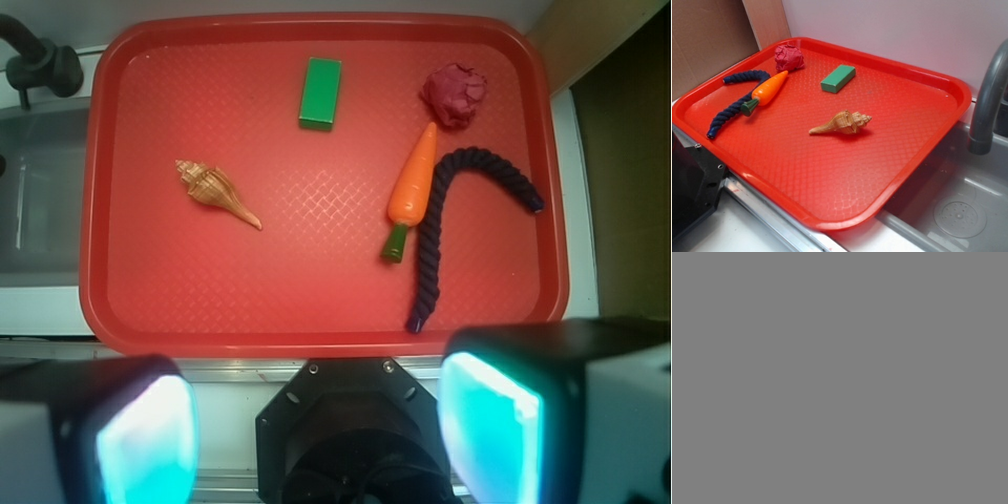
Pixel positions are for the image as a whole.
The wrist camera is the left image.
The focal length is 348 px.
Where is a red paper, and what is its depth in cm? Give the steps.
Pixel: (453, 96)
Opposite edges: (425, 82), (477, 108)
Apparent size = √((477 − 425)² + (108 − 82)²) = 58 px
Real size ≈ 4.9 cm
Depth = focal length × real size ÷ apparent size = 348 × 4.9 ÷ 58 = 29.4 cm
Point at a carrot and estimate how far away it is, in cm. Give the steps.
Pixel: (411, 184)
Opposite edges: (388, 263), (434, 123)
Apparent size = √((434 − 388)² + (263 − 123)²) = 147 px
Real size ≈ 12.8 cm
Depth = focal length × real size ÷ apparent size = 348 × 12.8 ÷ 147 = 30.3 cm
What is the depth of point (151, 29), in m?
0.30
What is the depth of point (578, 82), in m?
0.31
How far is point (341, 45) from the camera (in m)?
0.31
